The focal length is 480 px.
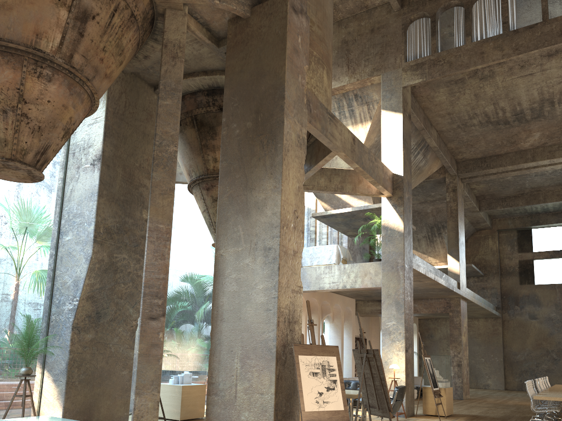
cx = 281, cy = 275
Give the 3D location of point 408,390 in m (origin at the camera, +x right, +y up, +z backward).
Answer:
(3.19, -2.87, -12.07)

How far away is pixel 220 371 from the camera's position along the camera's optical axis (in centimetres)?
641

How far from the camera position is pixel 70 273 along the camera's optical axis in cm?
816

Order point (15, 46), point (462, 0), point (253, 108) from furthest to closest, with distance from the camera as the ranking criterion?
point (462, 0)
point (253, 108)
point (15, 46)

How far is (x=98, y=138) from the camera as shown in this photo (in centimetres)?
833

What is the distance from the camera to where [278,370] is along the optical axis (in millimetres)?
6001

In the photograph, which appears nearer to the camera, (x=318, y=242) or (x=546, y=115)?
(x=546, y=115)

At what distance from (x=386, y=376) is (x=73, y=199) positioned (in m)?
8.29

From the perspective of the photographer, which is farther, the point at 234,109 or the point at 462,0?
the point at 462,0

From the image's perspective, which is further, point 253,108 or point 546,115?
point 546,115

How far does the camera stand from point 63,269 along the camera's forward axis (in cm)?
827

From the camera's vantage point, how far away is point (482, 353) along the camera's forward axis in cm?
2631

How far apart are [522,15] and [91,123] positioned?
16099 mm

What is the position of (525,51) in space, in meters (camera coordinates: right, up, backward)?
(5.89, 5.42, -11.63)

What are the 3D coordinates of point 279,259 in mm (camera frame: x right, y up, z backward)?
(-25, 207, -6188)

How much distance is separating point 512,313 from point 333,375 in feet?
76.8

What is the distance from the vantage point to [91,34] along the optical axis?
20.3 feet

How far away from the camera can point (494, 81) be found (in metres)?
13.8

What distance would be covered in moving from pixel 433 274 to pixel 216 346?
433 inches

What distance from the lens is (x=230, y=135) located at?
699cm

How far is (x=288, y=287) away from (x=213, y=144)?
4.37 metres

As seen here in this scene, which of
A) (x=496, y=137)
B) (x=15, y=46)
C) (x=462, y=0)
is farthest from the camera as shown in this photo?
(x=496, y=137)

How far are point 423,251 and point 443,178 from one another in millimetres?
6673
